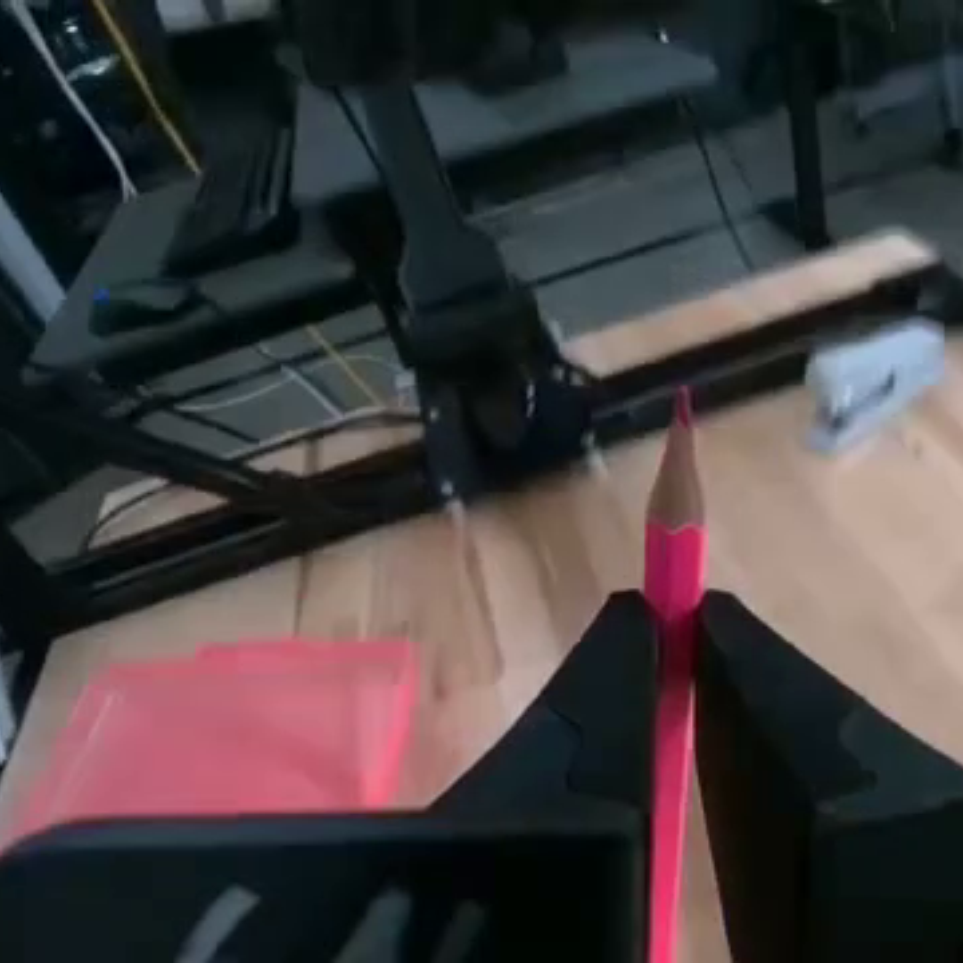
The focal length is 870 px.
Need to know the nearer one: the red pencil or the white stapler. the red pencil
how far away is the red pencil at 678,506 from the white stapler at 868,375 53.3 cm
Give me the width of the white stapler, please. 5.8 cm
